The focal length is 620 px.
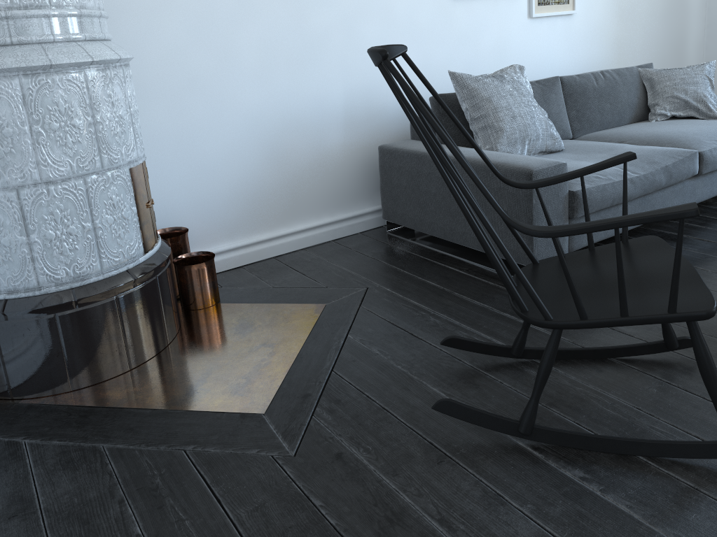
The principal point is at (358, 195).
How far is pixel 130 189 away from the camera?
2.09 m

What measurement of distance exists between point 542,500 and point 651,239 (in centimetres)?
82

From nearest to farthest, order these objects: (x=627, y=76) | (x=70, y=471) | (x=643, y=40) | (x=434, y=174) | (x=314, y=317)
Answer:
1. (x=70, y=471)
2. (x=314, y=317)
3. (x=434, y=174)
4. (x=627, y=76)
5. (x=643, y=40)

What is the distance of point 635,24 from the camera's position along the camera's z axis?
4.48 meters

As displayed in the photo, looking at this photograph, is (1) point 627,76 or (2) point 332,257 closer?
(2) point 332,257

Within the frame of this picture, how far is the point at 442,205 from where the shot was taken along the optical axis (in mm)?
2850

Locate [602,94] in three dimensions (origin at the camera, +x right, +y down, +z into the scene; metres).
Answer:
(1.47, -0.61, 3.72)

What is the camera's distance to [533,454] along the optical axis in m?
1.52

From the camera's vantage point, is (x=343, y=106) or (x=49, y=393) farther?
(x=343, y=106)

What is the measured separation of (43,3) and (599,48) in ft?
11.9

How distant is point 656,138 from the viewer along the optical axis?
3.29m

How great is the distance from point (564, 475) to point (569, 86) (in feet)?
8.63

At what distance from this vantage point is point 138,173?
2.15m

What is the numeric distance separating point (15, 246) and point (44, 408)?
510mm

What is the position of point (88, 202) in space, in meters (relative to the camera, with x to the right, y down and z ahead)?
(-0.85, 0.02, 1.95)

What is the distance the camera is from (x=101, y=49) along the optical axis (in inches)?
77.3

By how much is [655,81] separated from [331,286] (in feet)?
8.46

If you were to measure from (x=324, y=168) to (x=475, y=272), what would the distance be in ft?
3.22

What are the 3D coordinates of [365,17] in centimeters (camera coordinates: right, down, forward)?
(4, -92, 319)

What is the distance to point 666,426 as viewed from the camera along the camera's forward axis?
62.2 inches

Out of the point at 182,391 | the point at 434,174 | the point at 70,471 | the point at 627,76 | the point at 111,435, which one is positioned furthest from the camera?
the point at 627,76

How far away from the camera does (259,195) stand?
3.02 meters

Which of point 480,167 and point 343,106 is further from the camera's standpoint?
point 343,106
